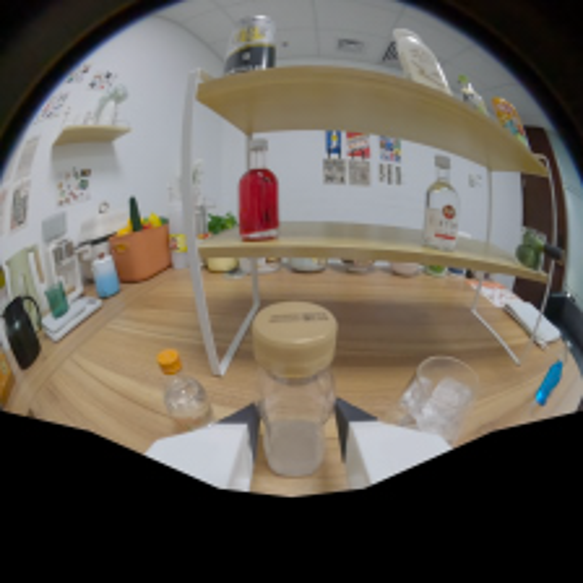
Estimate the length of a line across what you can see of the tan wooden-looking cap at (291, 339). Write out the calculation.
True span ≈ 3.4 cm
Edges: (253, 339), (334, 339)
Apparent span = 334 − 253 = 81 px
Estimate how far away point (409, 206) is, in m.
1.763
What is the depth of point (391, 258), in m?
0.176
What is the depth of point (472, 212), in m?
1.649
